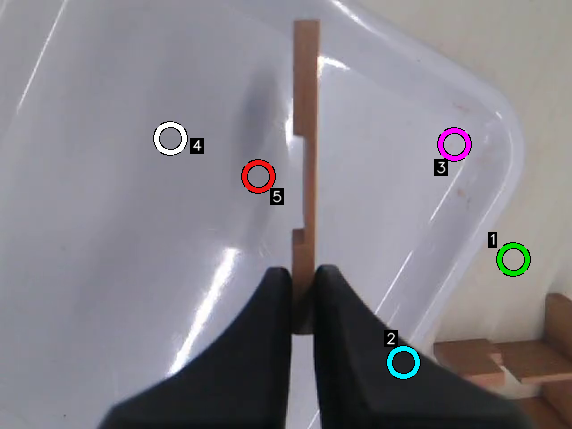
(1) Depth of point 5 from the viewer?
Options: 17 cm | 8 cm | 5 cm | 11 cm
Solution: 17 cm
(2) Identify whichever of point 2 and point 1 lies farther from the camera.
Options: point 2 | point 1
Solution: point 1
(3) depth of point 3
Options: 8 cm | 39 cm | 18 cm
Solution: 18 cm
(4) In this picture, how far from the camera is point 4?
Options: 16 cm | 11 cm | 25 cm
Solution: 16 cm
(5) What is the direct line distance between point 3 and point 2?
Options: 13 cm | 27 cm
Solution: 13 cm
